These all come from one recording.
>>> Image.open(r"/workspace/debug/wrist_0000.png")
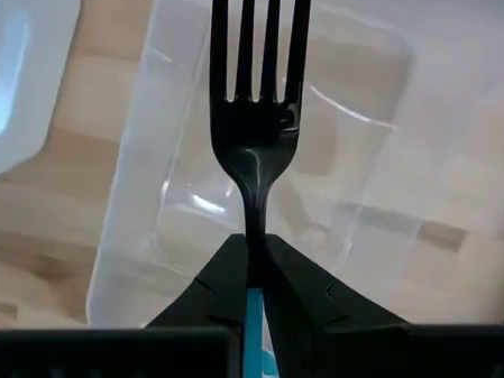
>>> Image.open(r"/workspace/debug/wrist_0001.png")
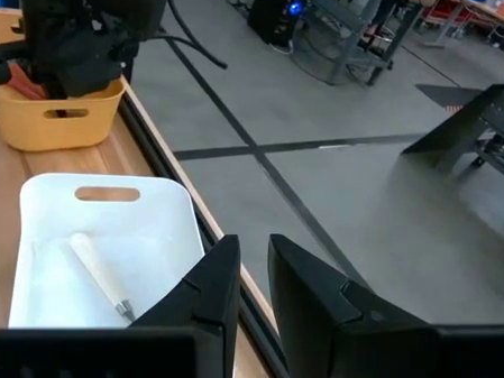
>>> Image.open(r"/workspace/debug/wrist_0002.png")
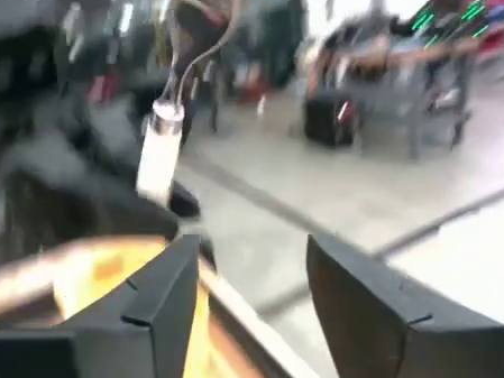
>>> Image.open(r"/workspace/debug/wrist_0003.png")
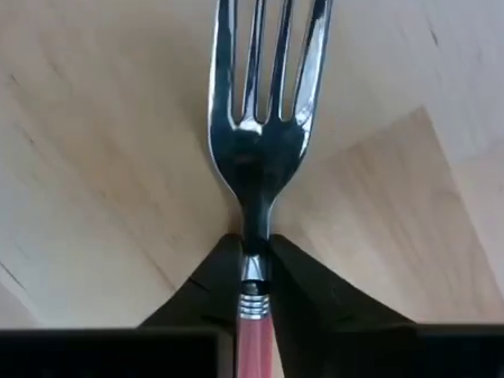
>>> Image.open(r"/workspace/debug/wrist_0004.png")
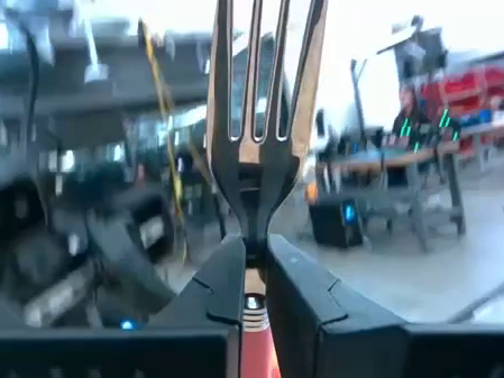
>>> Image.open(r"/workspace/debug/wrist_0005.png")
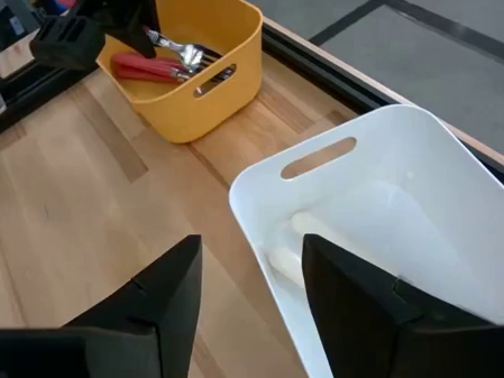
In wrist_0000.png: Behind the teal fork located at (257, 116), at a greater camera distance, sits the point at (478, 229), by 13.2 cm.
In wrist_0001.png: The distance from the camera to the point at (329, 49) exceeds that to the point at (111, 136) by 313.8 cm.
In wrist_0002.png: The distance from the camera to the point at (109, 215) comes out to 16.2 cm.
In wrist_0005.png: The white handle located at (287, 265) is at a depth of 27.5 cm.
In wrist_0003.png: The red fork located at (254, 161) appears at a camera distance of 9.3 cm.
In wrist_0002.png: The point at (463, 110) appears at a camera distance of 320.3 cm.
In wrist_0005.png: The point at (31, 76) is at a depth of 46.3 cm.
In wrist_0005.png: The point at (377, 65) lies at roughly 151.8 cm from the camera.
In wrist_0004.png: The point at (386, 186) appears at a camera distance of 366.3 cm.
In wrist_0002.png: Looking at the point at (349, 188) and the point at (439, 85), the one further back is the point at (439, 85).
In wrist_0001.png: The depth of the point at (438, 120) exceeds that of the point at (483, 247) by 119.3 cm.
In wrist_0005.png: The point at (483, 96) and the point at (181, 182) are 136.8 cm apart.
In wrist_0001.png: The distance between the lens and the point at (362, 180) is 225.3 cm.
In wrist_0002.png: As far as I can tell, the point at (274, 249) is 213.9 cm from the camera.
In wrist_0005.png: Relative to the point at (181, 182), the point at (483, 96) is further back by 99.5 cm.
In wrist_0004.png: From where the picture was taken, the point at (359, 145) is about 407.5 cm away.
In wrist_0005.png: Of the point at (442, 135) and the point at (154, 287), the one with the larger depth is the point at (442, 135).
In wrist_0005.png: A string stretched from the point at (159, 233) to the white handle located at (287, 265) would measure 11.9 cm.
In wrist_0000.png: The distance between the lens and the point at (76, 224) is 23.2 cm.
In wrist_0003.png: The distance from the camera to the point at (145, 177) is 9.3 cm.
